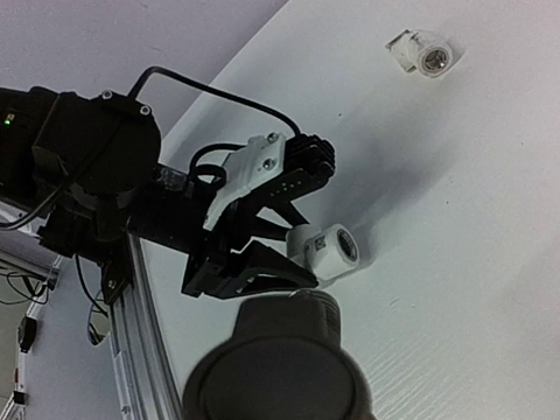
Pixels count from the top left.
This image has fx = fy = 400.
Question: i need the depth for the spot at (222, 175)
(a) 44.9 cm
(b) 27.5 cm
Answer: b

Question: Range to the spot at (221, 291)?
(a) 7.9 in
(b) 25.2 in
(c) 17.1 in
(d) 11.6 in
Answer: d

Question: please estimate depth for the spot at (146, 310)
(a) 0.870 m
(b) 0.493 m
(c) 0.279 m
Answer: b

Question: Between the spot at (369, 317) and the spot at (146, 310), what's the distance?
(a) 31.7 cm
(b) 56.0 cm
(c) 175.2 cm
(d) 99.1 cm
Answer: a

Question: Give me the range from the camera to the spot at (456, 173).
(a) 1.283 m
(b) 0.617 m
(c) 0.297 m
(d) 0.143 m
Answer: c

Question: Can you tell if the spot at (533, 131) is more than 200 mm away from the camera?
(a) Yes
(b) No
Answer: a

